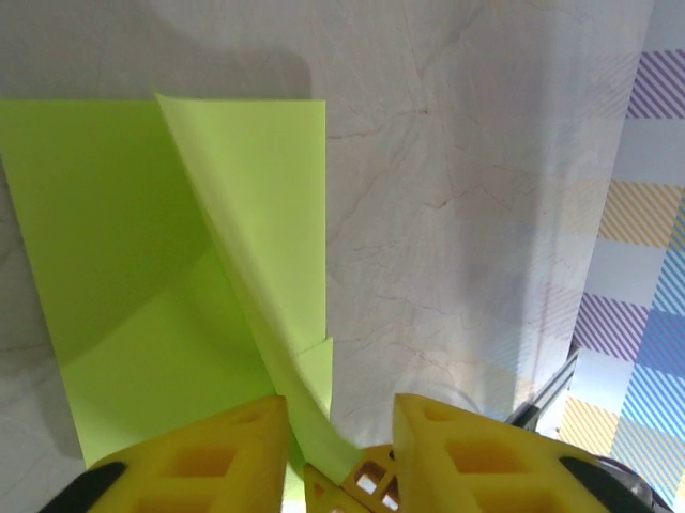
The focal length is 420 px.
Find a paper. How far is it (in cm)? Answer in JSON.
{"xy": [155, 341], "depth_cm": 12.1}
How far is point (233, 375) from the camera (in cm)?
14.6
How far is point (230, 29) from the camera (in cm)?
11.6
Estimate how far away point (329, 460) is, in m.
0.163
